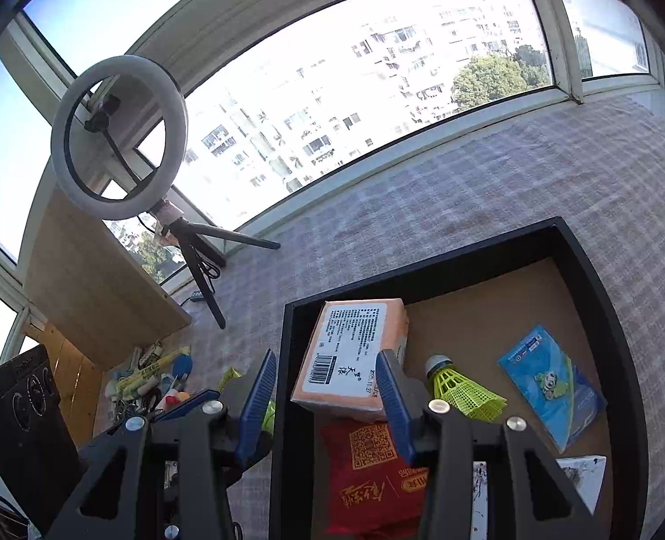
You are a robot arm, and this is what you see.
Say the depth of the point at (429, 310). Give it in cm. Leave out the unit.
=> 27.2
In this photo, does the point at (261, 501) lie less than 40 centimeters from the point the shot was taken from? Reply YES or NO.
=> YES.
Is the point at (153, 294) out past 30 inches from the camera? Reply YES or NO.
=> NO.
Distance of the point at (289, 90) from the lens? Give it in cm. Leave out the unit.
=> 38.0
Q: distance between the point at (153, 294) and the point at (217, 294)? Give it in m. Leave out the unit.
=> 0.133
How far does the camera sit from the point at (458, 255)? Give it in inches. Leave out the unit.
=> 9.5
